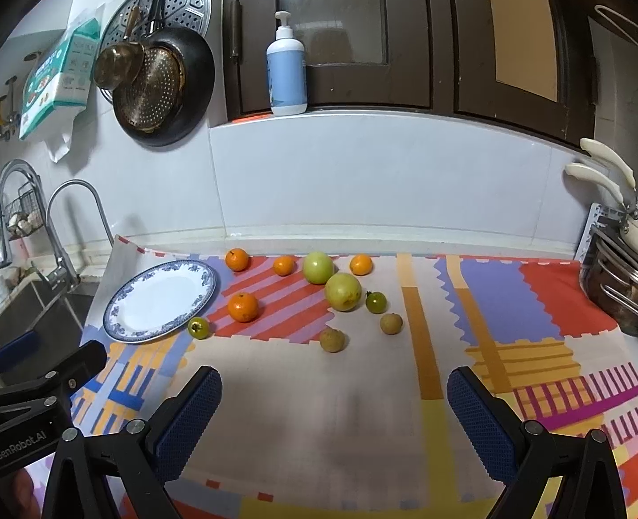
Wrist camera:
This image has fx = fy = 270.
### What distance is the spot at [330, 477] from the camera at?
17.7 cm.

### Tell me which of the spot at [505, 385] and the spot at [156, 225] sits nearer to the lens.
The spot at [505, 385].

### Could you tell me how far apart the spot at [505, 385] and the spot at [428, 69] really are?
49.0 cm.

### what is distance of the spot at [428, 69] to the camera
36.4 cm.

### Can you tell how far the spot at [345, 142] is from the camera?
39.5 cm.

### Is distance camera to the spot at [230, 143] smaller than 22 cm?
No.

